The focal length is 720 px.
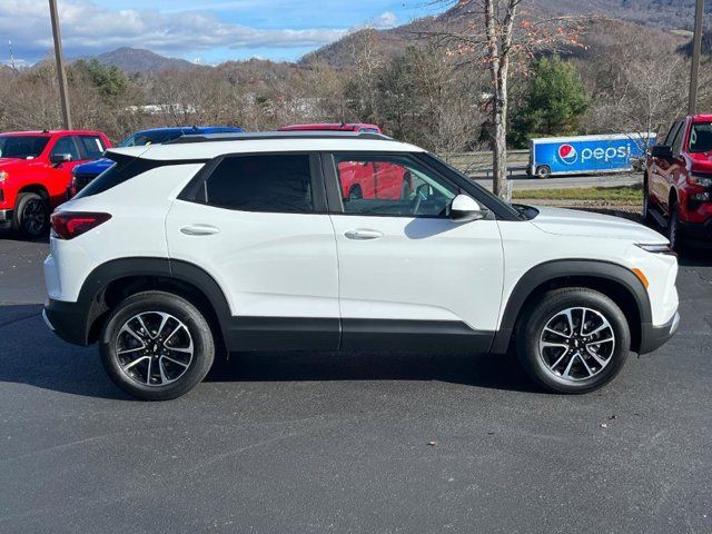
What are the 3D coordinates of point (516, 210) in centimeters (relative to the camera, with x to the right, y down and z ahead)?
(114, -40, 513)

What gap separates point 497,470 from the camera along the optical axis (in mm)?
3959

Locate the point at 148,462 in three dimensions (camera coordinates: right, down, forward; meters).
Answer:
(-1.18, 1.11, 4.11)

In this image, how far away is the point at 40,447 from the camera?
14.2 ft

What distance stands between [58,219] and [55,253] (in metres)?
0.23

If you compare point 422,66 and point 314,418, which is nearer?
point 314,418

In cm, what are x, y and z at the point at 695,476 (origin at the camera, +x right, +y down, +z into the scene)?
(181, 112, 384)

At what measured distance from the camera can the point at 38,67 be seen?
39094 millimetres

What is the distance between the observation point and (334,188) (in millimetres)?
4887

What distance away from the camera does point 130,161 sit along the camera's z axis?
4977 mm

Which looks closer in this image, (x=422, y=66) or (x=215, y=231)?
(x=215, y=231)

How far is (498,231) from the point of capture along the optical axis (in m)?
4.77

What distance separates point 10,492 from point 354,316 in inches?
88.5

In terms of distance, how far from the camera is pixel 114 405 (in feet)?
16.3

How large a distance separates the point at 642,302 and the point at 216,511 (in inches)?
120

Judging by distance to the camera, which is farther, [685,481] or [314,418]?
[314,418]

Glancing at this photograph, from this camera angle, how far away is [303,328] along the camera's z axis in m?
4.84

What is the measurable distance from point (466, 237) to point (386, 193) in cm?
63

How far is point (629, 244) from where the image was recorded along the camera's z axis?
4.82 m

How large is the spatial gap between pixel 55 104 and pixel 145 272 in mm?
31120

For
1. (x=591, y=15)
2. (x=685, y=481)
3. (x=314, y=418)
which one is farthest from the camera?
(x=591, y=15)

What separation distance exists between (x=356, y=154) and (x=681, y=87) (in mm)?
22026

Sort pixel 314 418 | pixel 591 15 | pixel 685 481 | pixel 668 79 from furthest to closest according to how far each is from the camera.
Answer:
pixel 668 79 > pixel 591 15 > pixel 314 418 > pixel 685 481
